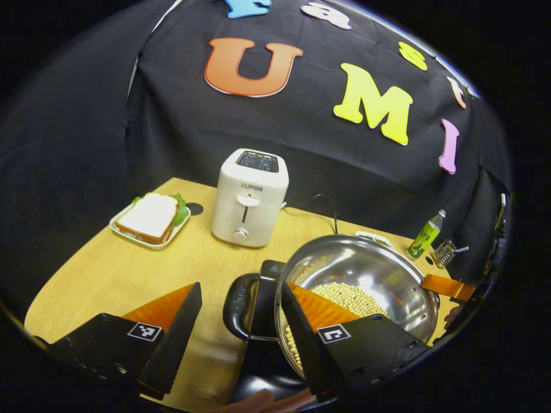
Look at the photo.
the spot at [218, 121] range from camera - 51.1 cm
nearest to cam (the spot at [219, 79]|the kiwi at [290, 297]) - kiwi not found
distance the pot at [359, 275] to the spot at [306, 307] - 18.9 cm
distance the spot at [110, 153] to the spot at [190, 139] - 30.5 cm
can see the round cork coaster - no
